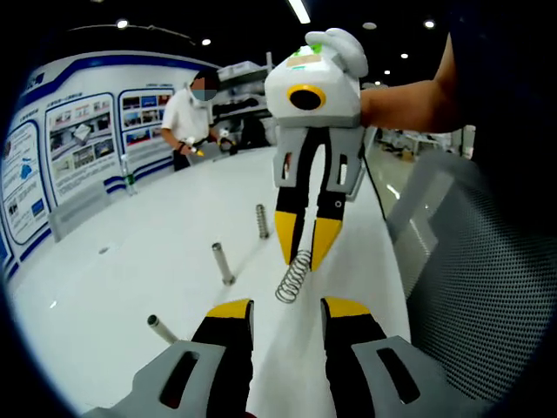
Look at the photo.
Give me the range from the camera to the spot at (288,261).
Depth: 157 millimeters.

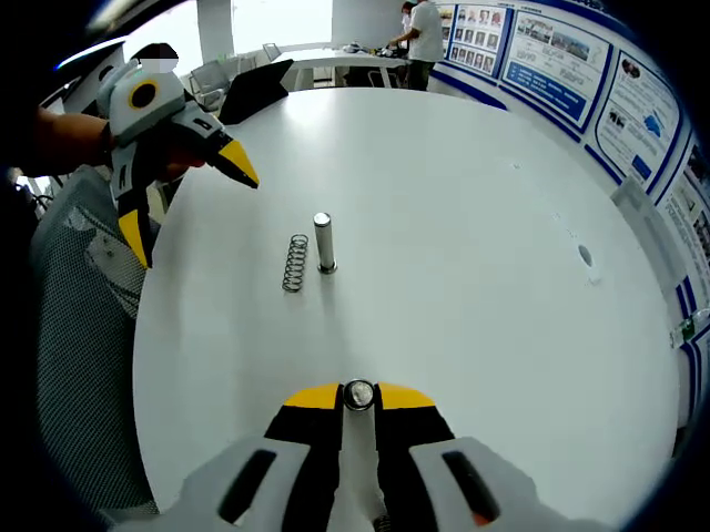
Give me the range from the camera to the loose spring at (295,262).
Depth: 201 millimeters.

